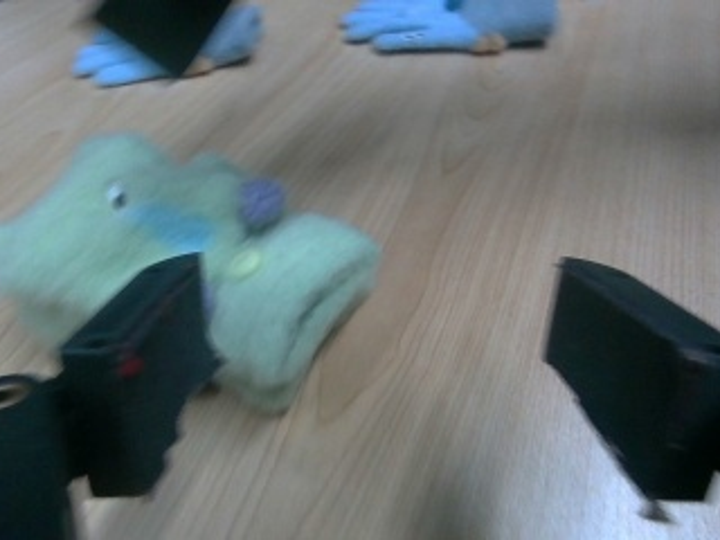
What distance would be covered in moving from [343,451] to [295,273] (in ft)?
0.178

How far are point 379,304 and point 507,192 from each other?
0.267ft

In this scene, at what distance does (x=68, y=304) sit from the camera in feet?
0.456

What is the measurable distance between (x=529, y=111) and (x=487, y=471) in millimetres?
187

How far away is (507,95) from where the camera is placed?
26.5 cm

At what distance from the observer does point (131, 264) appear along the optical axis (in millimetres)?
142

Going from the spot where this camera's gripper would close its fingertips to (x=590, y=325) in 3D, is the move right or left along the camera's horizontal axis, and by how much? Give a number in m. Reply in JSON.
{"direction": "right", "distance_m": 0.036}

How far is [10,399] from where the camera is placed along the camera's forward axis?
2.43 inches

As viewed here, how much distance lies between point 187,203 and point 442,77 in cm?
19.0

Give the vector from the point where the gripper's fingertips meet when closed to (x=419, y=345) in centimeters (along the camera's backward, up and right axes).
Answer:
(-5.1, -1.8, 1.7)

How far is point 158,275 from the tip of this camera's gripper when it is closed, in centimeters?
4.9

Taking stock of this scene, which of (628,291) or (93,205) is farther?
(93,205)

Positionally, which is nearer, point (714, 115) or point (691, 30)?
point (714, 115)

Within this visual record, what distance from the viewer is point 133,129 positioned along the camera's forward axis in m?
0.269

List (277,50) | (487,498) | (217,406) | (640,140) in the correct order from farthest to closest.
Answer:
(277,50), (640,140), (217,406), (487,498)

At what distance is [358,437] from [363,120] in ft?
0.562

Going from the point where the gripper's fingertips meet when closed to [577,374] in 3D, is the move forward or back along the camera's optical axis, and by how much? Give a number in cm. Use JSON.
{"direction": "back", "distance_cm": 2.5}

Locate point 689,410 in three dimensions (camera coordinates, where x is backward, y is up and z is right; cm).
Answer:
(-6.7, -1.9, 4.4)

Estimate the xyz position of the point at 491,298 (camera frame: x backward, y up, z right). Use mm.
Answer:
(-177, -10, 46)

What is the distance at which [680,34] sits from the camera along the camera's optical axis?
0.297 m

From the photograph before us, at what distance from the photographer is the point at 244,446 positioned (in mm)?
144

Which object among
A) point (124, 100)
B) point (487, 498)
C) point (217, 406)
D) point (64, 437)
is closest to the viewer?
point (64, 437)

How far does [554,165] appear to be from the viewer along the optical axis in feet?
0.734

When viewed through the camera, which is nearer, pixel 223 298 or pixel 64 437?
pixel 64 437

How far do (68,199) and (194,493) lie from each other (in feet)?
0.316

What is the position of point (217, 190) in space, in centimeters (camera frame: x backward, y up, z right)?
(-15.4, 2.6, -4.6)

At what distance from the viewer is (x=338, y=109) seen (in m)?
0.268
